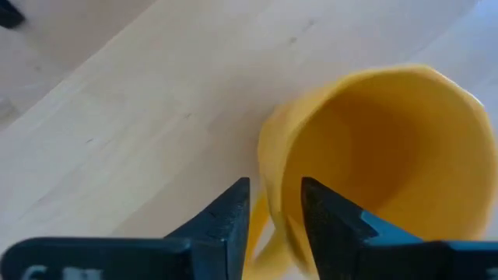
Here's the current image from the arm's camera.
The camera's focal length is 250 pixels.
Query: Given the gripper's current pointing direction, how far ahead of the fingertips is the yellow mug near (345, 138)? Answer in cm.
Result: Roughly 6.8 cm ahead of the tips.
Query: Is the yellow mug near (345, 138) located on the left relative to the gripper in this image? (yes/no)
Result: No.
